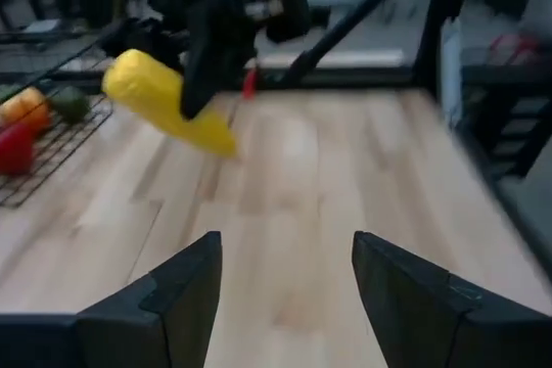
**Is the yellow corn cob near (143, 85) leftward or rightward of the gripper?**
Left

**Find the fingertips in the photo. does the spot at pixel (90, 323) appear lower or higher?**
Lower

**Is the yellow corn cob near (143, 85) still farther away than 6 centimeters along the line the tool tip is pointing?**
Yep

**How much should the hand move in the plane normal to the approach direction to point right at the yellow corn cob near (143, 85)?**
8.5 centimeters to the left; 4.5 centimeters up

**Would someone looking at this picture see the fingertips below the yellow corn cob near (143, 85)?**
Yep

